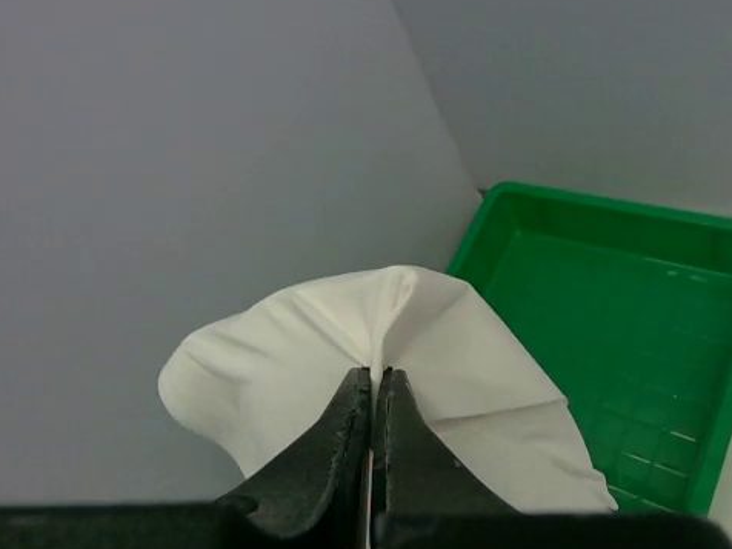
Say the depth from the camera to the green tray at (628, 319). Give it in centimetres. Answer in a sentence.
The camera sees the green tray at (628, 319) at a depth of 48.7 cm.
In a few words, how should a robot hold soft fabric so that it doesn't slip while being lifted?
Pinch a fold firmly
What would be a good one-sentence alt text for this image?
A dark gripper pinches a white cloth beside an empty-looking green tray.
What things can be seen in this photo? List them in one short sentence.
A white cloth, a green plastic tray, dark gripper fingers and plain grey surfaces are in view.
